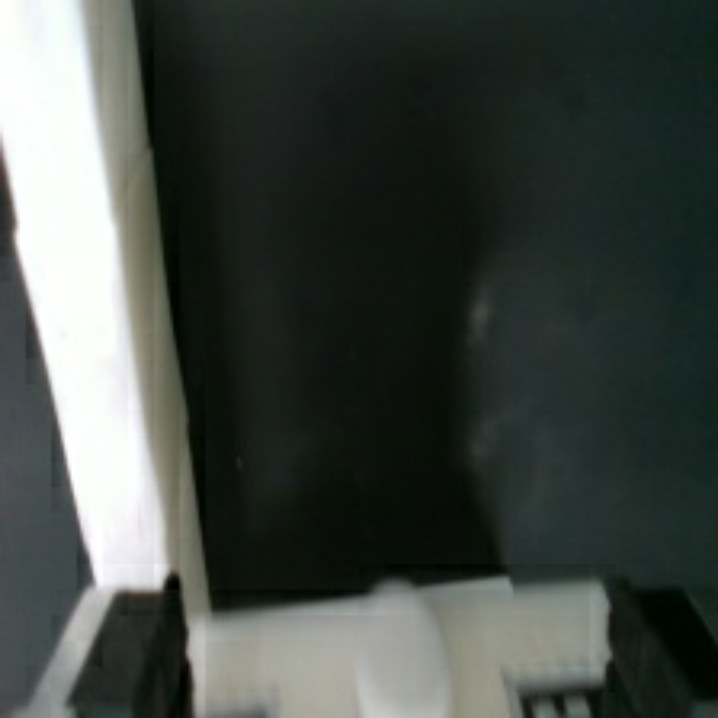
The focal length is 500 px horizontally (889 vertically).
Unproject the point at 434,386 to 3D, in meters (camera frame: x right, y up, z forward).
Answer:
(0.024, -0.006, 0.170)

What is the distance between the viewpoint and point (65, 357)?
129mm

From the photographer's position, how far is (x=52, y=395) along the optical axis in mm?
159

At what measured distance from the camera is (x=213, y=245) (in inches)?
5.88

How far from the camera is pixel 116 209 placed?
123 mm

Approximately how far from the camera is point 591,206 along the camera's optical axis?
156 mm

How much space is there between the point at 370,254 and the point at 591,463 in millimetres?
95

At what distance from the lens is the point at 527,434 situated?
0.179 meters

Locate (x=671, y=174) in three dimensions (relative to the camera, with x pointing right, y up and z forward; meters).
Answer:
(0.094, 0.031, 0.155)

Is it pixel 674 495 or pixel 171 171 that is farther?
pixel 674 495

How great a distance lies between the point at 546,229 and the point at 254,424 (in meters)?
0.100

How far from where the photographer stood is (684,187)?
157 millimetres

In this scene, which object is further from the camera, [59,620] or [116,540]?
[59,620]

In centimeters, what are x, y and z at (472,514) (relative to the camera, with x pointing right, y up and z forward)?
(4.0, -3.4, 18.7)

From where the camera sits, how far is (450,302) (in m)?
0.161

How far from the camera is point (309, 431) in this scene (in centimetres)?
17.1

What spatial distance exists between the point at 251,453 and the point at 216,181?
5.4 cm

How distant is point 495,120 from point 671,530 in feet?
0.403

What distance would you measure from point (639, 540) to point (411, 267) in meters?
0.115

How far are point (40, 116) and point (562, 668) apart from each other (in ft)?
0.450

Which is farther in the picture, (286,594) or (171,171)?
(286,594)
